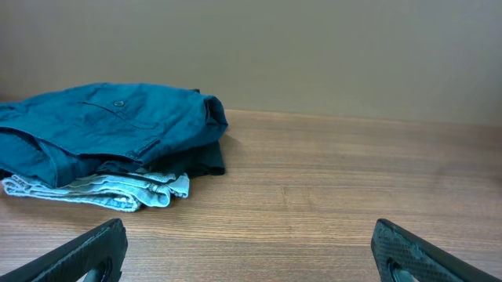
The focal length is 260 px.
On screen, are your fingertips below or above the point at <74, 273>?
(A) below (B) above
B
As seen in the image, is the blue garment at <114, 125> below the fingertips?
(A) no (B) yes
A
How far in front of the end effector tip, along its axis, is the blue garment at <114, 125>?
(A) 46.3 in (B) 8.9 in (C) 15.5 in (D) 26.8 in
B
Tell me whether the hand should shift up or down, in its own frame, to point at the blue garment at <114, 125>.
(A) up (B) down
B
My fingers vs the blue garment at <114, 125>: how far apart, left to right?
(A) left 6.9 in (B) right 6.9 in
A
